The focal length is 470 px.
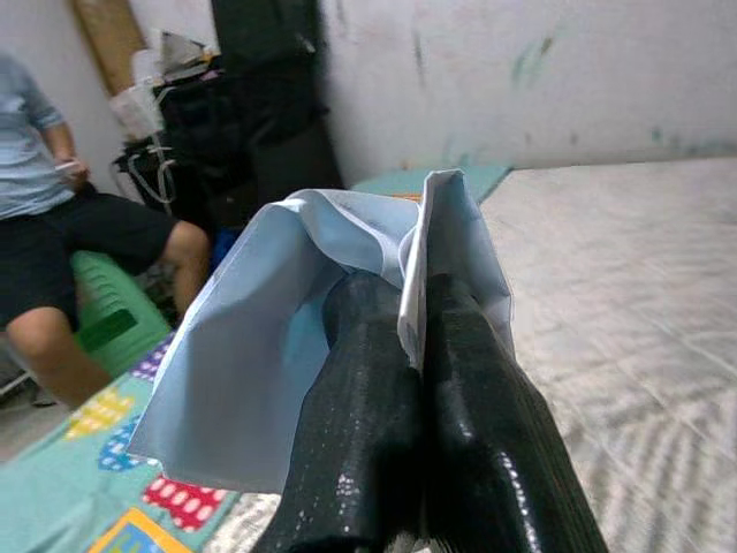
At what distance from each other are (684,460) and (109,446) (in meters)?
0.825

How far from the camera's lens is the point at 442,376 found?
0.212 ft

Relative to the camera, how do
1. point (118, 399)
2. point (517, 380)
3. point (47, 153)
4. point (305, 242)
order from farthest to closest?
point (47, 153) → point (118, 399) → point (305, 242) → point (517, 380)

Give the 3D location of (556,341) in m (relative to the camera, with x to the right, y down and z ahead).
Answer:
(0.279, 0.101, 0.696)

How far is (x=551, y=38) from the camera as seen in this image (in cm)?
113.7

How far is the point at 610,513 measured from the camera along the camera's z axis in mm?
470

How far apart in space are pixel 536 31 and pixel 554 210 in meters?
0.465

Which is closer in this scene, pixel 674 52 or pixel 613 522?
pixel 613 522

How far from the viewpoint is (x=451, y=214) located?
110mm

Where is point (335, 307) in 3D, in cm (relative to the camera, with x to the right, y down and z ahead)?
(-0.8, 0.7, 10.4)

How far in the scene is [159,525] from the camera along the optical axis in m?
0.603

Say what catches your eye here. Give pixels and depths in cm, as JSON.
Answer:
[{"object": "pale-blue wrapper", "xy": [288, 346], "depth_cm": 11.3}]

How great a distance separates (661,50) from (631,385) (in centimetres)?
83.2

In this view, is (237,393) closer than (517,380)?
No

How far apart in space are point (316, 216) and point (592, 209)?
103.6cm

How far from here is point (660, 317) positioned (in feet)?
2.246

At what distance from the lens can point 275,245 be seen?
0.105m

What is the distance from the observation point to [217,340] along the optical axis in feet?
0.310
